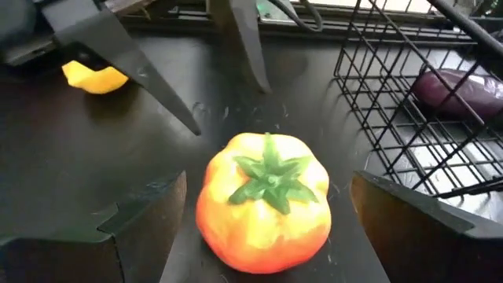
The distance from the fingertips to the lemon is 18 cm.
